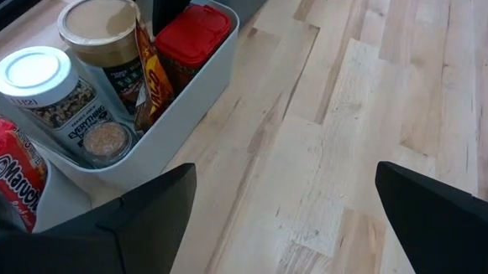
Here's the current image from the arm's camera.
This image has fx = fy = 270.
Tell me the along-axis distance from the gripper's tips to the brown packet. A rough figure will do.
approximately 12 centimeters
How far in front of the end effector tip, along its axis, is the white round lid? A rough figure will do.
approximately 7 centimeters
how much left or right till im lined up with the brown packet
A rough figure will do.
left by 10 centimeters
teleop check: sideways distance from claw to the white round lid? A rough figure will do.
left by 15 centimeters
